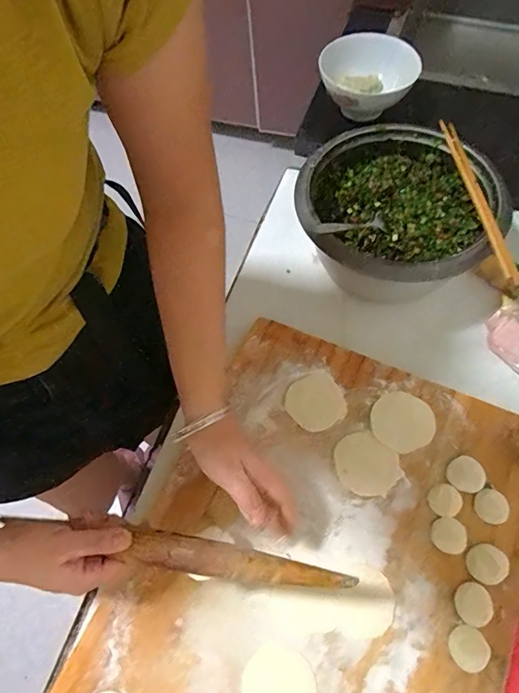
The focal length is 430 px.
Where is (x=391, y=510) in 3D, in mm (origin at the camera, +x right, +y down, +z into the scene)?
(140, 174, 458)

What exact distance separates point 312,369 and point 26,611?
1158 mm

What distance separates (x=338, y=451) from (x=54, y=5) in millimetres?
441

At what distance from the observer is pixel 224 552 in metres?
0.36

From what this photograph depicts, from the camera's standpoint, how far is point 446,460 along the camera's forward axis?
47.5 cm

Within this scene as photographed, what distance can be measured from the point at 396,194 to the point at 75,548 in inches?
21.87

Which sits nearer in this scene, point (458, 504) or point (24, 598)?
point (458, 504)

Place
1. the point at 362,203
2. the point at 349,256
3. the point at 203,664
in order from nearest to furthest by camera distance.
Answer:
1. the point at 203,664
2. the point at 349,256
3. the point at 362,203

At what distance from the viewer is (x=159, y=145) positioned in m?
0.33

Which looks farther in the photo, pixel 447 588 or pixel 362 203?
pixel 362 203

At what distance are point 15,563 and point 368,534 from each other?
1.076 ft

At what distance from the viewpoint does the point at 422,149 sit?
610mm

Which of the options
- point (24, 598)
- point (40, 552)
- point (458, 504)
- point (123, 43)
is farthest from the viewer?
point (24, 598)

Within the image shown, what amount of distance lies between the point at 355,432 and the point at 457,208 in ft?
1.09

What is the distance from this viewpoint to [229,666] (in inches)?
16.13

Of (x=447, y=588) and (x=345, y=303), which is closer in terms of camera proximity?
(x=447, y=588)

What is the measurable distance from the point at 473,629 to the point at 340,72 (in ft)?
2.55

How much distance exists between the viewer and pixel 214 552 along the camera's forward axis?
360 millimetres

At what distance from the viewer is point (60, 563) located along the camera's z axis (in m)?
0.36

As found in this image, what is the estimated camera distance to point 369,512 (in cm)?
45.9

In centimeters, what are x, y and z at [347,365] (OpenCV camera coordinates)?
(11.1, 2.3, 54.2)

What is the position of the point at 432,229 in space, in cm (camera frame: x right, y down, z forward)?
(22.3, -15.0, 55.7)

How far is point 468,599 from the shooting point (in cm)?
41.3
